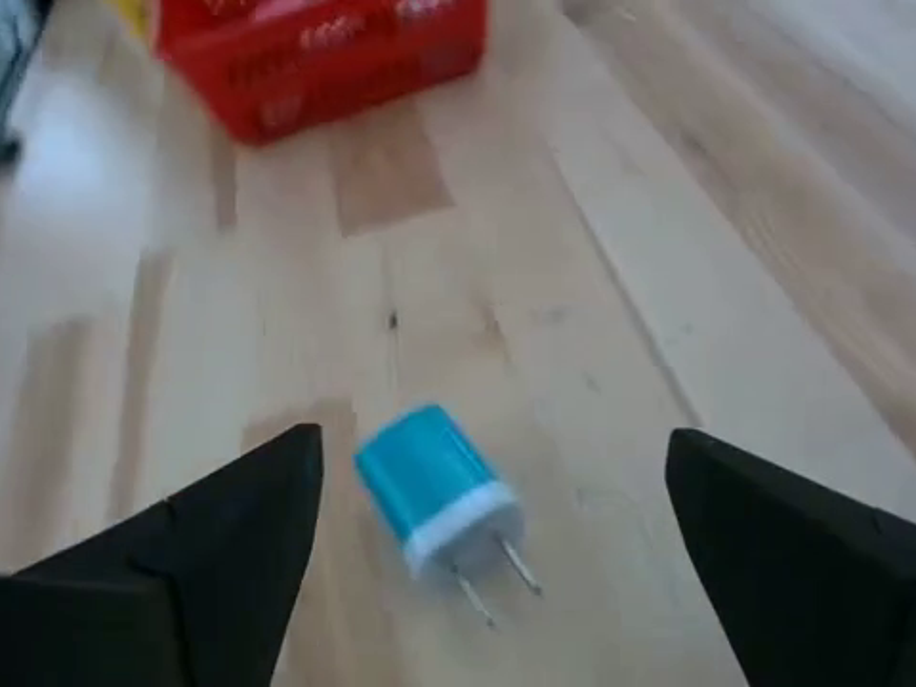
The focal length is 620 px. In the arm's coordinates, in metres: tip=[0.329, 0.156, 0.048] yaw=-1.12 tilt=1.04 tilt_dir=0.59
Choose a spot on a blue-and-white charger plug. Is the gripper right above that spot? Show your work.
Blue-and-white charger plug: at (430, 485)
Where the gripper would land: (540, 568)
Gap right in the picture ~ -0.021 m
Gap up in the picture ~ 0.010 m
Picture right, in the arm's axes = (cos(yaw), sin(yaw)) = (cos(-1.12), sin(-1.12)) = (0.436, -0.900)
Picture up, in the arm's axes = (-sin(yaw), cos(yaw)) = (0.900, 0.436)
Move = gap right * picture right + gap up * picture up = -0.021 * (0.436, -0.900) + 0.010 * (0.900, 0.436) = (0.000, 0.023) m
New position = tip + move = (0.329, 0.156) + (0.000, 0.023) = (0.329, 0.179) m
Length of the move = sqrt(0.000**2 + 0.023**2) = 0.023 m
Lined up (within 0.02 m)? 0.023 >= 0.02, so no
